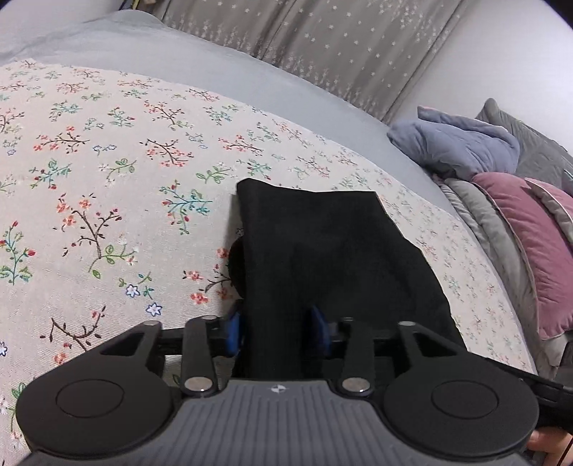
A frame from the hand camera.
The distance from the camera to pixel (460, 423) comes out to 4 centimetres.
Taking depth into account, pixel (374, 292) and pixel (467, 199) are 72 centimetres apart.
The z-distance from the camera to pixel (444, 55) is 153 centimetres.
Of pixel (253, 60) and pixel (467, 199), nearest the camera position is pixel (467, 199).
